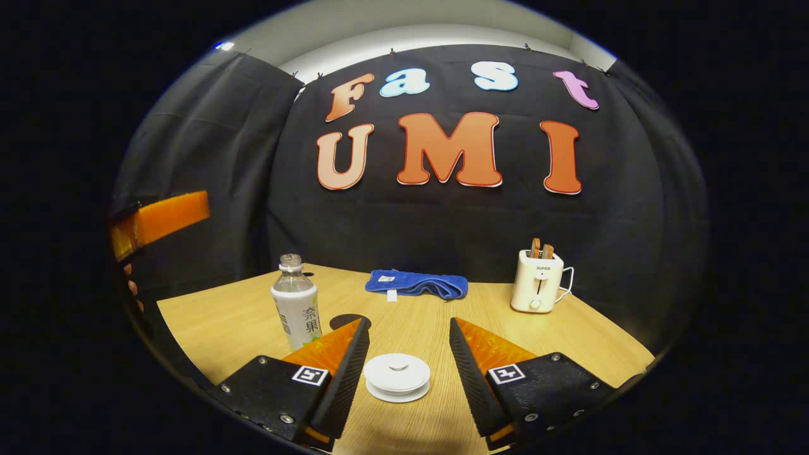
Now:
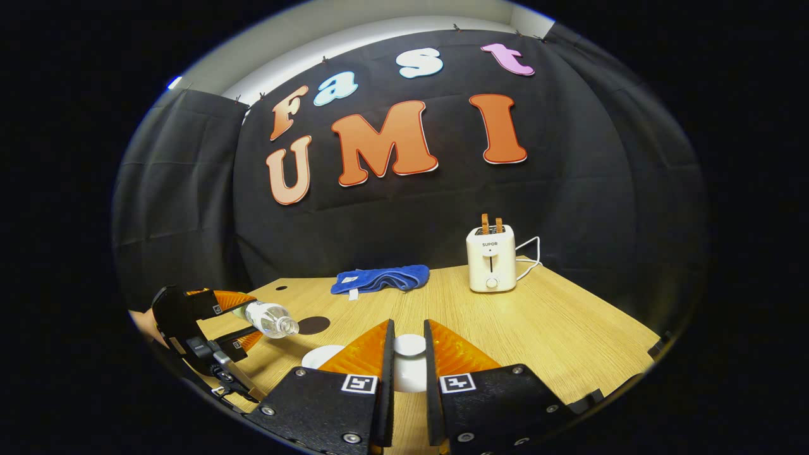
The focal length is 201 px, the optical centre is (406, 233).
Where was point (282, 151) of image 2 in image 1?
[337, 135]
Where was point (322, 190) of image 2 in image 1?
[373, 182]
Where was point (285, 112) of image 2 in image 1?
[346, 96]
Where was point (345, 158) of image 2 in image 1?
[408, 155]
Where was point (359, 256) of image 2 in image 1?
[396, 256]
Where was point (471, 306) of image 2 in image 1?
[513, 322]
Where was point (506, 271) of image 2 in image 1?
[550, 295]
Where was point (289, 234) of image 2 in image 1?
[327, 221]
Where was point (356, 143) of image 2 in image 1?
[423, 142]
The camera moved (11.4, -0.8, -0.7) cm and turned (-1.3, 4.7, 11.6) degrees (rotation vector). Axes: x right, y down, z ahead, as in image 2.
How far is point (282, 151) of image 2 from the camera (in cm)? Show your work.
In image 1: (337, 135)
Lens distortion: too large to triangulate
Estimated depth: about 74.7 cm
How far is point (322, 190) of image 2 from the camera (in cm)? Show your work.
In image 1: (373, 182)
Lens distortion: too large to triangulate
Estimated depth: about 72.9 cm
